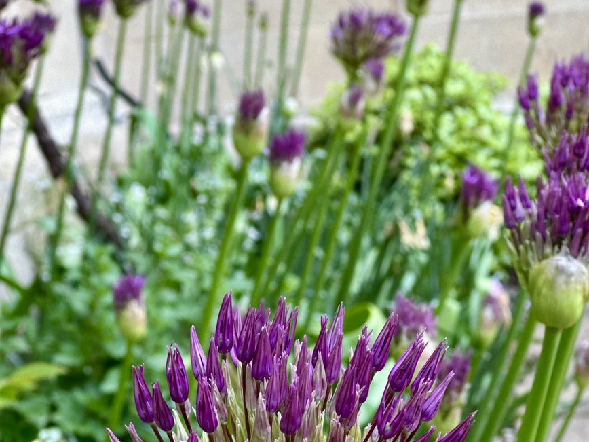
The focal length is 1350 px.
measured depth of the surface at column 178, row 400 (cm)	29.0
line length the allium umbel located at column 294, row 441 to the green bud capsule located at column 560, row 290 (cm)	10.1
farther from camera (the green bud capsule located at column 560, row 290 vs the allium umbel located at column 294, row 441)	green bud capsule
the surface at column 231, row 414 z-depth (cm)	29.0
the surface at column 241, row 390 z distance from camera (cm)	28.8
